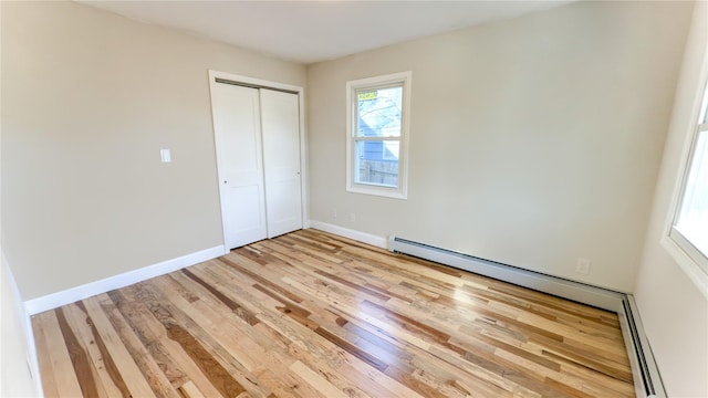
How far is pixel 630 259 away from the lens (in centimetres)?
222

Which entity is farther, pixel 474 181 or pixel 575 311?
pixel 474 181

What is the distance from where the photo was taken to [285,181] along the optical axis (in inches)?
162

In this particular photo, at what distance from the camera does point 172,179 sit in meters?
2.90

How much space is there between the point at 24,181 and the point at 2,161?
17 cm

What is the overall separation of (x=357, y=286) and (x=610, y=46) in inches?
109

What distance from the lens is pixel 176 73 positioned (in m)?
2.82

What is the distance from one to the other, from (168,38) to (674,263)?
4.17 m

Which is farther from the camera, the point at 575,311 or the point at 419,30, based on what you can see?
the point at 419,30

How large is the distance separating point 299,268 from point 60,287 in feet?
6.48

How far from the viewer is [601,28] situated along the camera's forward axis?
2.12 m

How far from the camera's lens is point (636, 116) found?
2070mm

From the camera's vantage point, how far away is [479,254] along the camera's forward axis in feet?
9.62

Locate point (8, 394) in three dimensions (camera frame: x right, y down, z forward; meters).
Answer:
(-0.97, 0.55, 0.80)

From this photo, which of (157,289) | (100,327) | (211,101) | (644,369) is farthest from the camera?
(211,101)

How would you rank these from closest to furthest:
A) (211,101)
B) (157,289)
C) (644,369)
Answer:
1. (644,369)
2. (157,289)
3. (211,101)

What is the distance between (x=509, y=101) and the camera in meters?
2.56

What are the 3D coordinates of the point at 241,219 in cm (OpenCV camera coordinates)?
(-144, 26, 366)

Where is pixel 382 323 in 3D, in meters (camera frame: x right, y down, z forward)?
(0.21, 0.94, 2.16)

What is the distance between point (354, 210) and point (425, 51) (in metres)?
2.08

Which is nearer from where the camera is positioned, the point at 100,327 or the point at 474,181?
the point at 100,327

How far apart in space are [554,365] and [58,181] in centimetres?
380

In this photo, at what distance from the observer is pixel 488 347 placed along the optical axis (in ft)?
6.22
